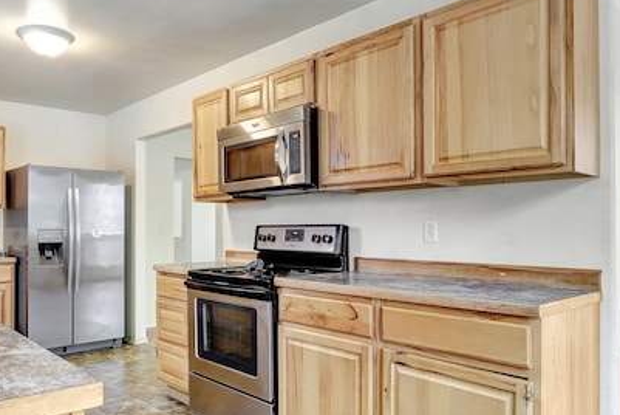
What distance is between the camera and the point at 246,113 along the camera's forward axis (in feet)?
10.4

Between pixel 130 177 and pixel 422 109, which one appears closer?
pixel 422 109

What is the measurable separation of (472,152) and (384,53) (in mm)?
656

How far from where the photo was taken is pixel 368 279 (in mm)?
2463

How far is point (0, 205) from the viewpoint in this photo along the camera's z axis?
4356 millimetres

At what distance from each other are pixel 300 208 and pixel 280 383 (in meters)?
1.18

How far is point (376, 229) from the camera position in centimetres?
289

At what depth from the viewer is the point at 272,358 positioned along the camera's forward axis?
97.9 inches

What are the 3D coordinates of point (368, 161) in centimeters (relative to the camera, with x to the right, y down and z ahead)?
(27, -21, 255)

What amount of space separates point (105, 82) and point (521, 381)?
3.77 metres

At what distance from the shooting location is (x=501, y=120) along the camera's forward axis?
6.91 feet

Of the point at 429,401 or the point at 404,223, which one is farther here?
the point at 404,223

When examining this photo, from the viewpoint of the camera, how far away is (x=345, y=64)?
2.65 m

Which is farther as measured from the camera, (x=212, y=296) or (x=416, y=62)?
(x=212, y=296)

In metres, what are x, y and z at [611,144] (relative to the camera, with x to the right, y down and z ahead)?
(1.13, -0.23, 2.15)

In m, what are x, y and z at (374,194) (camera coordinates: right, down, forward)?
(0.34, -0.07, 2.89)

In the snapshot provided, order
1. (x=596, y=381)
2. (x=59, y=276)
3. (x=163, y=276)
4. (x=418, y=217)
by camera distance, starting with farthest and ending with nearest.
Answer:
(x=59, y=276) > (x=163, y=276) > (x=418, y=217) > (x=596, y=381)

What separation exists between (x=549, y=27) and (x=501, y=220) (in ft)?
2.69

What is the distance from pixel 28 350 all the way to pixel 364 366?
4.68 ft

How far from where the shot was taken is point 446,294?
6.26 feet

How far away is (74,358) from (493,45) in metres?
3.96

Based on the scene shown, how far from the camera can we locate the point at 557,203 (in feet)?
7.49

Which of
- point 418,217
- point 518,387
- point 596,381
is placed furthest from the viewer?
point 418,217
